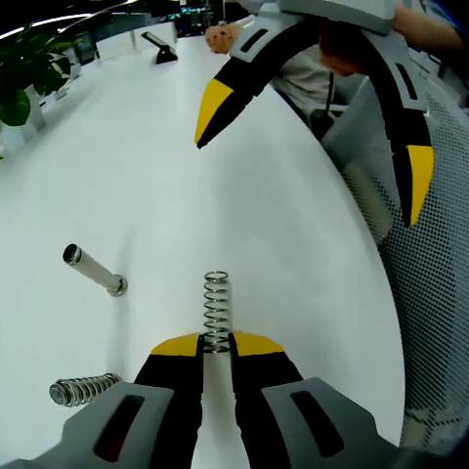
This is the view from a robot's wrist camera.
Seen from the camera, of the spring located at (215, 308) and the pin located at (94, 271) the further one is the spring.
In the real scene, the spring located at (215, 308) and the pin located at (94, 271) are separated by 8.1 centimeters, point to point.
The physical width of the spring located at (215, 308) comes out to 1.7 centimeters.
